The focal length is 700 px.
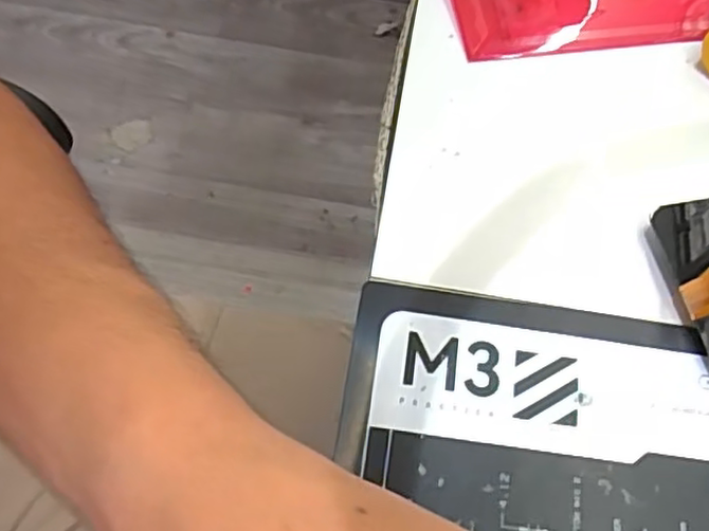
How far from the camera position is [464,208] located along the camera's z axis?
0.937ft

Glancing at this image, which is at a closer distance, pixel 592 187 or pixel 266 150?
pixel 592 187

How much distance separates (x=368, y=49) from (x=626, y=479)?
3.850 ft

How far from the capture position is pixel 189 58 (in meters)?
1.27

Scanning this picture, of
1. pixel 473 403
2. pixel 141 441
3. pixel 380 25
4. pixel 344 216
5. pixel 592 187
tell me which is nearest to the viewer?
pixel 141 441

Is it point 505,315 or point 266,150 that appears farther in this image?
point 266,150

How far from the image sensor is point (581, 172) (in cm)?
28.8

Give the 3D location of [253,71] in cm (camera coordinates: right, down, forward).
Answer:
(-18.2, -35.6, 127.3)

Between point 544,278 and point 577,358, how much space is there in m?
0.03

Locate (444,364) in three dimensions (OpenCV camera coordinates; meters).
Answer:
(0.033, 0.035, 0.255)

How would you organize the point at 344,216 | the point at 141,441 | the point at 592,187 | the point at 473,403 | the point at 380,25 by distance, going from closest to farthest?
1. the point at 141,441
2. the point at 473,403
3. the point at 592,187
4. the point at 344,216
5. the point at 380,25

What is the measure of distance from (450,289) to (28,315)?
0.470 feet

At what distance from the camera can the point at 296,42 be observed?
4.394 ft

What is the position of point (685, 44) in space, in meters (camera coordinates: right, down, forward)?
(0.160, -0.107, 0.321)

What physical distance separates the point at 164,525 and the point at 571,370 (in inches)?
6.27

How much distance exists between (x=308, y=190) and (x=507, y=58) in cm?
89.9

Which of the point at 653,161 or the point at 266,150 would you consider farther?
the point at 266,150

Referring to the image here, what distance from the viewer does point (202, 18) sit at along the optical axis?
134.5 centimetres

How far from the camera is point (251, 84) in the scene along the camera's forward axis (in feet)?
4.14

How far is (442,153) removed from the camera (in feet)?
0.97

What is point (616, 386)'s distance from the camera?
25.2 centimetres

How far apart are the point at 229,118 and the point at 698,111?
1028 mm

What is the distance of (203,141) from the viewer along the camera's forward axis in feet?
4.01
